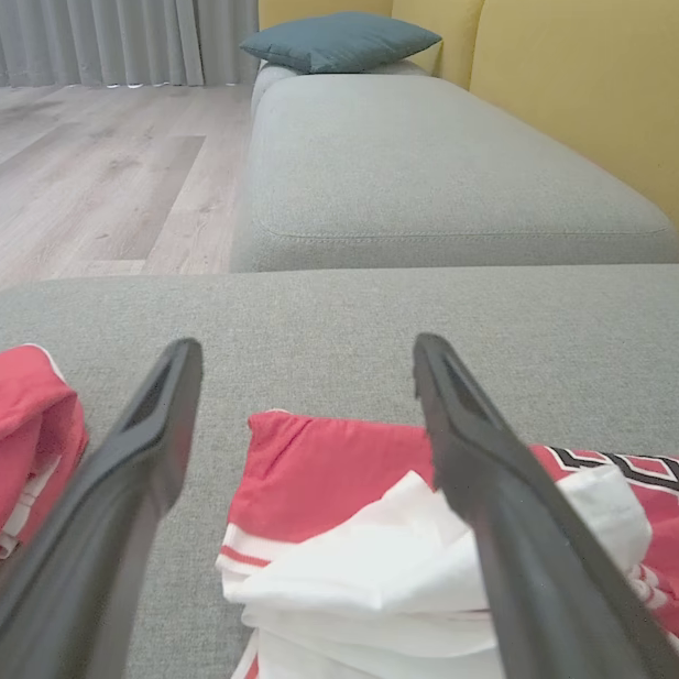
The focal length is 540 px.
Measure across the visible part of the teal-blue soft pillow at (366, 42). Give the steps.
Real size ≈ 63.4 cm
Edge pixels: (242, 42), (436, 42)
Size in the image = 436 - 242 = 194 px
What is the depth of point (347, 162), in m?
0.755
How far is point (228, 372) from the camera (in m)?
0.329
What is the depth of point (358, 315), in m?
0.387
